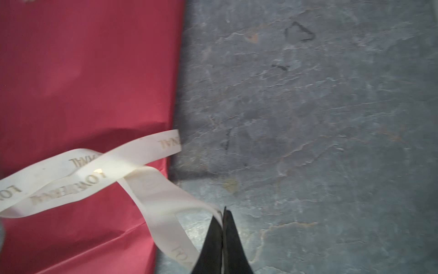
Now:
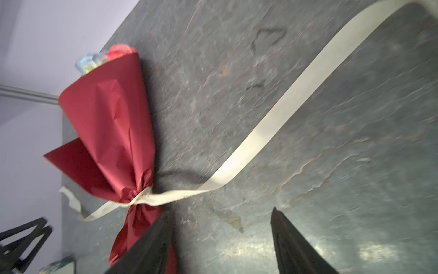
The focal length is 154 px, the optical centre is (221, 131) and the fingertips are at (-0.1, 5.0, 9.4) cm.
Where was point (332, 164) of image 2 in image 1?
[322, 148]
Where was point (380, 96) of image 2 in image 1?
[356, 111]
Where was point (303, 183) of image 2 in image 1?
[300, 158]
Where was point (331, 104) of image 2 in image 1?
[331, 106]
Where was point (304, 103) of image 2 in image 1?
[314, 98]
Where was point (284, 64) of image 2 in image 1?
[307, 61]
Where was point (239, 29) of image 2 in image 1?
[277, 9]
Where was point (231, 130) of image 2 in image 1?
[247, 97]
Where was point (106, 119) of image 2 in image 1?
out of view
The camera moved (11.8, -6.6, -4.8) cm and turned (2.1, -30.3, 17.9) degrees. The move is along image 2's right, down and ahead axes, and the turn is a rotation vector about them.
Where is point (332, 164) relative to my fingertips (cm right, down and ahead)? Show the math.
Same point in image 1: (322, 148)
Lens distortion: small
Without the rotation = (322, 148) rotated by (-2.1, 30.3, -17.9) degrees = (532, 91)
Parallax in x = 532 - 332 = 200 px
Pixels from centre = 532 - 221 = 311 px
Depth = (focal length * move right - pixels from centre * move ahead) / parallax = (154 * 11.8 - 311 * (-4.8)) / 200 = (1817.2 - (-1492.8)) / 200 = 3310 / 200 = 16.6 cm
Right of the camera ~ 12.0 cm
Down from the camera ~ 3.3 cm
From the fingertips = (right, down, depth) - fingertips = (12.0, 3.3, 16.6) - (-0.1, 5.0, 9.4) = (12.1, -1.7, 7.2) cm
Between the fingers? no
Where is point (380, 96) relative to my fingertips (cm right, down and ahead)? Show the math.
Same point in image 1: (356, 111)
Lens distortion: small
Without the rotation = (356, 111) rotated by (-2.1, 30.3, -17.9) degrees = (626, -18)
Parallax in x = 626 - 380 = 246 px
Pixels from centre = 626 - 221 = 405 px
Depth = (focal length * move right - pixels from centre * move ahead) / parallax = (154 * 11.8 - 405 * (-4.8)) / 246 = (1817.2 - (-1944)) / 246 = 3761.2 / 246 = 15.3 cm
Right of the camera ~ 15.9 cm
Down from the camera ~ -3.3 cm
From the fingertips = (right, down, depth) - fingertips = (15.9, -3.3, 15.3) - (-0.1, 5.0, 9.4) = (16.0, -8.3, 5.9) cm
Between the fingers? no
